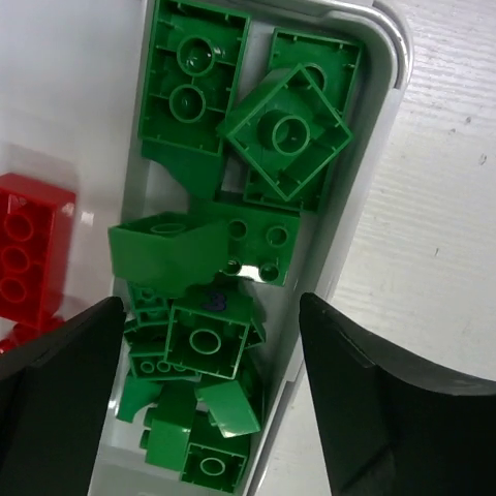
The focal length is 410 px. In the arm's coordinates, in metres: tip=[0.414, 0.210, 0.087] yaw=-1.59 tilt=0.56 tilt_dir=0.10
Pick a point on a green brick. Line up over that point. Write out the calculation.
Green brick: at (168, 252)
Spot straight below the gripper: (219, 271)
Gap right in the image: about -0.013 m
Gap up in the image: about 0.022 m
Image right, in the arm's axes = (cos(yaw), sin(yaw)) = (cos(-1.59), sin(-1.59)) = (-0.019, -1.000)
Image up, in the arm's axes = (-sin(yaw), cos(yaw)) = (1.000, -0.019)
Move = gap right * image right + gap up * image up = -0.013 * (-0.019, -1.000) + 0.022 * (1.000, -0.019) = (0.022, 0.013) m
New position = tip + move = (0.414, 0.210) + (0.022, 0.013) = (0.436, 0.223) m
Length of the move = sqrt(0.022^2 + 0.013^2) = 0.026 m
Lined up before moving (within 0.02 m)? 0.026 >= 0.02, so no
